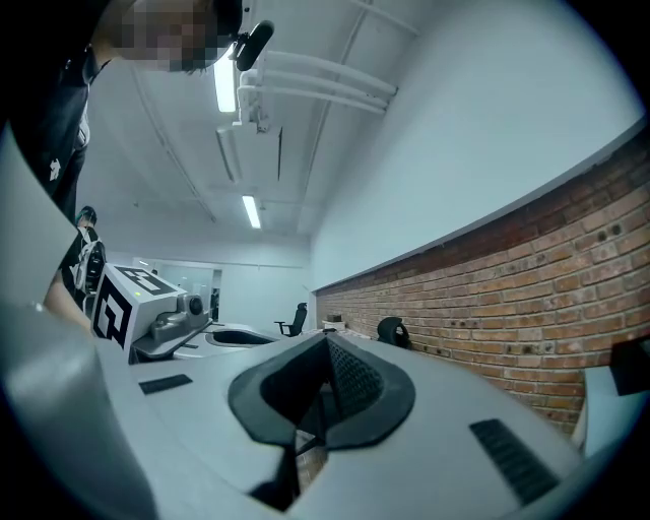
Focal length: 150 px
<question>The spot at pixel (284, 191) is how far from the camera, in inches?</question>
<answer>110.0 in</answer>
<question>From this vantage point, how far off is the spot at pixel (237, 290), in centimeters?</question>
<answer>363.8 cm</answer>
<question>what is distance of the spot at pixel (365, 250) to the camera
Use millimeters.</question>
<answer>1445 mm</answer>
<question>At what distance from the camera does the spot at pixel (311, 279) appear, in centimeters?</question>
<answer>397.4 cm</answer>
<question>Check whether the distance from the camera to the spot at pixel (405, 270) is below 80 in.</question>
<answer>yes</answer>
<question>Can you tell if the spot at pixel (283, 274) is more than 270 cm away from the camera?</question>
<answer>yes</answer>
